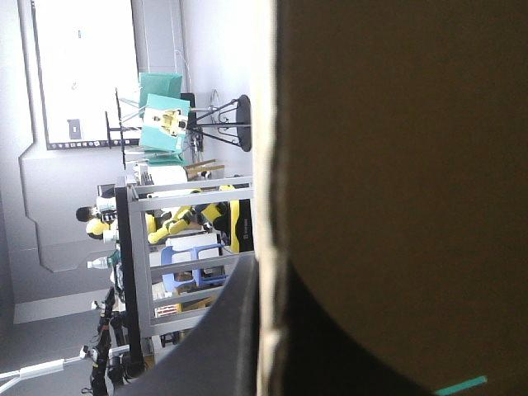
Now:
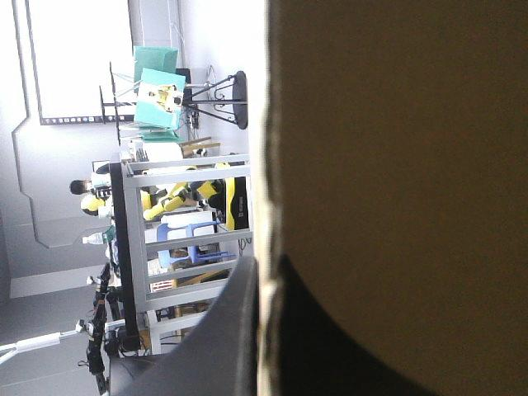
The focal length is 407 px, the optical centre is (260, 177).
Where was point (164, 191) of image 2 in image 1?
[169, 214]
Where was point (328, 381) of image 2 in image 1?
on the gripper
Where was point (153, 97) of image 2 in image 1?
[158, 122]
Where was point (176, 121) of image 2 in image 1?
[181, 145]
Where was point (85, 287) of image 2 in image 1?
[89, 312]
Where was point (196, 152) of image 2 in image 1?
[201, 174]
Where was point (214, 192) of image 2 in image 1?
[219, 214]
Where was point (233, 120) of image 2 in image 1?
[236, 142]
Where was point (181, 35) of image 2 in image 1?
[186, 61]
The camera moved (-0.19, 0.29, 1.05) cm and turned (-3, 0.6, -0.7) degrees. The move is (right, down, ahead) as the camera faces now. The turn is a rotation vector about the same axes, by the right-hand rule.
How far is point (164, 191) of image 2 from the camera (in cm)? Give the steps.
Same point in image 1: (169, 214)
Lens distortion: small
Without the rotation = (169, 214) rotated by (3, -0.6, 0.7) degrees = (165, 192)
Shift in x = 165 - 164 = 1 px, too small to triangulate
Depth ~ 320.0 cm
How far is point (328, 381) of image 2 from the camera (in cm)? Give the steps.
Same point in image 1: it moves with the camera, so can't triangulate
Depth ~ 6.1 cm
